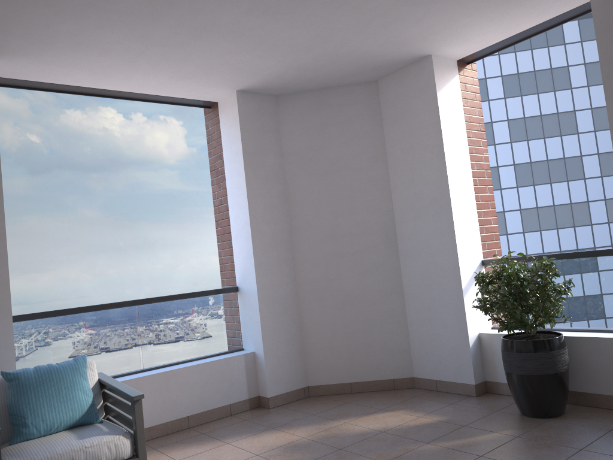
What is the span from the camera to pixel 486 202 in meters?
4.79

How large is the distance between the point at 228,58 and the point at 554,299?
9.80 ft

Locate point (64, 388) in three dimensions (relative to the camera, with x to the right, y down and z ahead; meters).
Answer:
(-1.45, 0.95, 3.20)

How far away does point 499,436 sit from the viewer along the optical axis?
342 centimetres

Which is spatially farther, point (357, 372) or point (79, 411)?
point (357, 372)

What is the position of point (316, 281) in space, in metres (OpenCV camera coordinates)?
(0.10, 0.49, 5.03)

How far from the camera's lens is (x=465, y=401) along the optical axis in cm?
427

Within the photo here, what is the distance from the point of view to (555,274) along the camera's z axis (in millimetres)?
3705

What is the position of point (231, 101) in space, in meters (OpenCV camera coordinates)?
(-0.70, -1.20, 4.96)

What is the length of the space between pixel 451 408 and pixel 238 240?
7.70 feet

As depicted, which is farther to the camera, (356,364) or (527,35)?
(356,364)

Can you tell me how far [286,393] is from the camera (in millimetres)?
4834

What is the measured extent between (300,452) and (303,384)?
1439mm

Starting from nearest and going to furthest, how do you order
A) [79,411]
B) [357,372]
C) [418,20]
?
1. [79,411]
2. [418,20]
3. [357,372]

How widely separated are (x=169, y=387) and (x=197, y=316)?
0.68 m

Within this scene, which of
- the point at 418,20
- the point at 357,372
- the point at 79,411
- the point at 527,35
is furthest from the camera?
the point at 357,372

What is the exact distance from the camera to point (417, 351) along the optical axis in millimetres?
4831

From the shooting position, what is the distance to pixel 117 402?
3390 millimetres

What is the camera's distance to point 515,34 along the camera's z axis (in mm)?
4315

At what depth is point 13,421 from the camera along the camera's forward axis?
3.04 meters

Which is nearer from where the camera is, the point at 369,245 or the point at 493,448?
the point at 493,448

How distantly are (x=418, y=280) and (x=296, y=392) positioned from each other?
153cm

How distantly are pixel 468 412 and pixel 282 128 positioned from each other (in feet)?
9.84
